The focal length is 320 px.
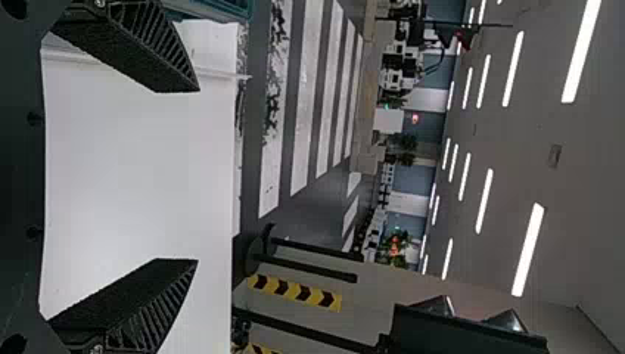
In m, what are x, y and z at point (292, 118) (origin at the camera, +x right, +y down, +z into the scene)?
(-0.195, -0.552, 3.113)

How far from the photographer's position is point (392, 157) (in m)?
13.628

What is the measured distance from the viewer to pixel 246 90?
2.193 meters

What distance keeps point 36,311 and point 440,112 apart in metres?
14.025

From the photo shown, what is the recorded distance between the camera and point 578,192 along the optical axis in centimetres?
292.8

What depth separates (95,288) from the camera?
0.408 m

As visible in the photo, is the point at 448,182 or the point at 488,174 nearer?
the point at 488,174

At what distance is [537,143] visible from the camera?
4.041 metres

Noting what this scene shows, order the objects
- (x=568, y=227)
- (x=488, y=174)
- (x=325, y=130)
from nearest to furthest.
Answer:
(x=568, y=227) < (x=325, y=130) < (x=488, y=174)

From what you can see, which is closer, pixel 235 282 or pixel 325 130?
pixel 235 282

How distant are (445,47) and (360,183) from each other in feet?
13.610

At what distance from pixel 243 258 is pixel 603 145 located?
315.8 cm

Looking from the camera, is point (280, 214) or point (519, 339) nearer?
point (519, 339)

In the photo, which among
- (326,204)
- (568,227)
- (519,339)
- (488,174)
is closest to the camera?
(519,339)

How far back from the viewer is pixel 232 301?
96.86 inches

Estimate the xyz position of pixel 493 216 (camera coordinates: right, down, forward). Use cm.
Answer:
(304.7, 68.6, 537.2)

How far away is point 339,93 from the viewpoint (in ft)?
15.926

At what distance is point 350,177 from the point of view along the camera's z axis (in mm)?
7076

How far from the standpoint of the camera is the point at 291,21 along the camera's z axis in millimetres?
2703

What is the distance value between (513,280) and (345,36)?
4.010 metres

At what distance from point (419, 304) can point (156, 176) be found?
70.34 inches

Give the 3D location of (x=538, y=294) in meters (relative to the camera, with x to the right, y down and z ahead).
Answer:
(2.380, 1.252, 3.335)

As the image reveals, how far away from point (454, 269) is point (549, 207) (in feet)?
14.492
